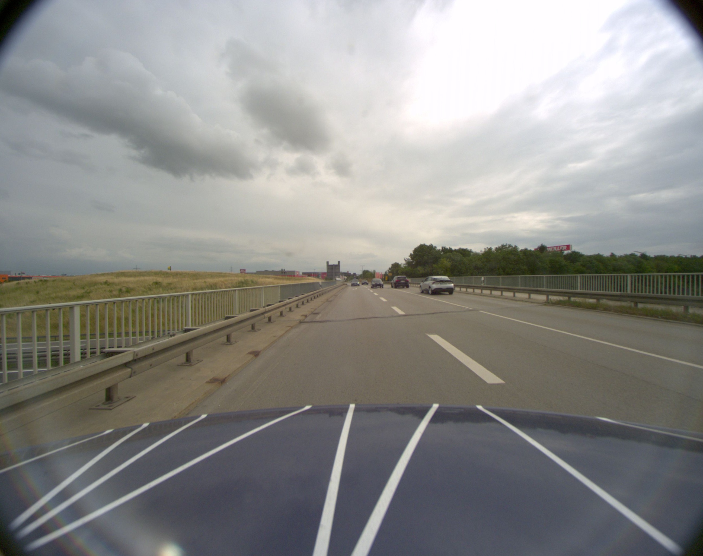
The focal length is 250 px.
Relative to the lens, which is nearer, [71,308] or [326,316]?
[326,316]

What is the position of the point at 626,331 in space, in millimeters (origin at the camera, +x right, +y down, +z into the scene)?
(7357, 1369, 6646)

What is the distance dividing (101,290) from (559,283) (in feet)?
268

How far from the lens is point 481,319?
29.7ft

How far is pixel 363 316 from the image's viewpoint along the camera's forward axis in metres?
10.5

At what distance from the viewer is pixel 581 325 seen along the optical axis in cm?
760

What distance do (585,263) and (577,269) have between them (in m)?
6.20

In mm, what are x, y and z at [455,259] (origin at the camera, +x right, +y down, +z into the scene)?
(26709, -5591, 64287)

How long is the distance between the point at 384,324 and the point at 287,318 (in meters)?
3.87

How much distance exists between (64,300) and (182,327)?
71.9 m

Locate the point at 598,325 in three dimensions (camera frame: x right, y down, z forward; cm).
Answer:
(746, 137, 751)

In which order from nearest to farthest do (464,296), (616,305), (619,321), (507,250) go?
(619,321) < (616,305) < (464,296) < (507,250)

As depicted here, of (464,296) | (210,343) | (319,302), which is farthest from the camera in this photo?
(464,296)

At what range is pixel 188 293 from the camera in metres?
58.3

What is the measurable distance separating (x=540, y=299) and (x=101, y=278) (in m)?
93.6

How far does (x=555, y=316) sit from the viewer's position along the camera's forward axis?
363 inches

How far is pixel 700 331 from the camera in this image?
6415 mm

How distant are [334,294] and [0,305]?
6951 cm

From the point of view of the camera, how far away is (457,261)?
63829 millimetres

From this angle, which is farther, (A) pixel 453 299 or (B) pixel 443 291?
(B) pixel 443 291

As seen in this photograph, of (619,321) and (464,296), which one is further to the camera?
(464,296)

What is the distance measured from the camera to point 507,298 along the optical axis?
48.3ft

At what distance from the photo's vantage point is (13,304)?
47.4 metres
